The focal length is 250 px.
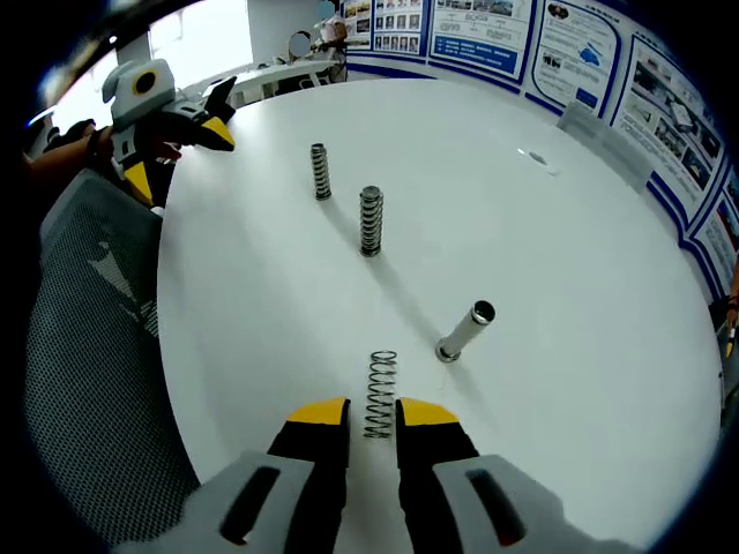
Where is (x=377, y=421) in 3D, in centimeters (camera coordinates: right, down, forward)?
(0.2, 7.7, 12.3)

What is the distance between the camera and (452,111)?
0.43 m

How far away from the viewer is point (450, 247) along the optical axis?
19.5 centimetres

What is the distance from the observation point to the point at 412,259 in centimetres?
18.8

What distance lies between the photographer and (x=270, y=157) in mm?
285

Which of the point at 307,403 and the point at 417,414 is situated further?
the point at 307,403

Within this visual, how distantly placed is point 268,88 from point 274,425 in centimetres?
354.0

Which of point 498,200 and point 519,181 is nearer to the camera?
point 498,200

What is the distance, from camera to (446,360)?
5.60 inches

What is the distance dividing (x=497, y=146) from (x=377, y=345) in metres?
0.40

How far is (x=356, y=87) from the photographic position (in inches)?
21.69

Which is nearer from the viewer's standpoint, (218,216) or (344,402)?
(344,402)

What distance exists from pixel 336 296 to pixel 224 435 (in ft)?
0.41

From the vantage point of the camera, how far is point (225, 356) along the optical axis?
0.14 metres

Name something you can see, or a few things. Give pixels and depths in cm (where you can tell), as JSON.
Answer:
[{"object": "white worktop", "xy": [601, 231]}, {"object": "bare pin", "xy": [465, 329], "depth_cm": 10.7}, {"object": "loose spring", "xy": [380, 396], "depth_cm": 13.1}]

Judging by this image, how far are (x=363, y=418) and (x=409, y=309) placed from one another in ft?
0.25

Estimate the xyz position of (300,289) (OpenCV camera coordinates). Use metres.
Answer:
(-0.052, 0.002, 0.170)

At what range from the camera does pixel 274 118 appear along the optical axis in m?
0.40
